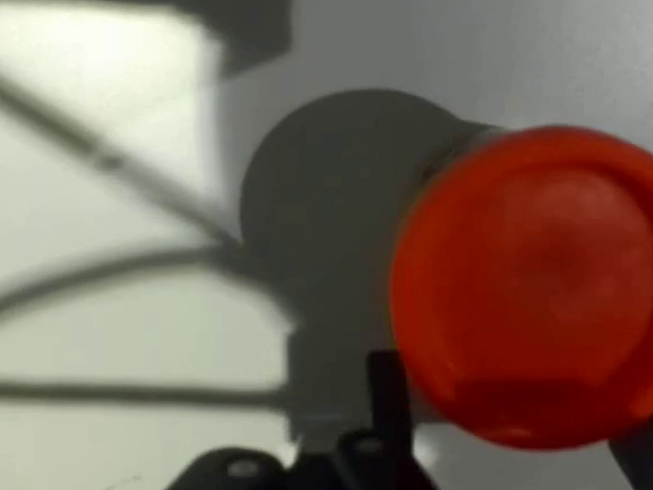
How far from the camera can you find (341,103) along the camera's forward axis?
17.1 cm

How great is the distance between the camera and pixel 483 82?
6.69 inches

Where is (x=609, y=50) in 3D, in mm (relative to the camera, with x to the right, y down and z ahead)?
(57, -39, 168)

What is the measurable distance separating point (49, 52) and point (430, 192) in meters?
0.083

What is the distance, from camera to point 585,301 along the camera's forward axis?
139mm

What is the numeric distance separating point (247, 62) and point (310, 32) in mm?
14

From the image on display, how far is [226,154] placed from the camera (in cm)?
17.3

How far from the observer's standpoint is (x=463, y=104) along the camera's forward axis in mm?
171

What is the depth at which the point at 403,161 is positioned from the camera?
0.174 m

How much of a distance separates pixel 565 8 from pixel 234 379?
10.5cm

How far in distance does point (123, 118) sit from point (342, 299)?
5.9cm

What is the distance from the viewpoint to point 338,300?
0.183 metres

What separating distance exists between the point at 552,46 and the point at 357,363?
79 mm

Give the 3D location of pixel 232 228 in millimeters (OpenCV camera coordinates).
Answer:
(-20, -3, 178)

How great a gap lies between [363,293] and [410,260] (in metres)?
0.048

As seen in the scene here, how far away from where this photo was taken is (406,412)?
0.137 meters

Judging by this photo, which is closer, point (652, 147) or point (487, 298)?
point (487, 298)

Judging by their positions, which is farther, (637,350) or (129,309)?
(129,309)

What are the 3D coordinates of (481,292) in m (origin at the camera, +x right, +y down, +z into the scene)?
(0.026, 0.008, 0.139)

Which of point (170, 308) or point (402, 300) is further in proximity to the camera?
point (170, 308)

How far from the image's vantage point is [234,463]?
116mm
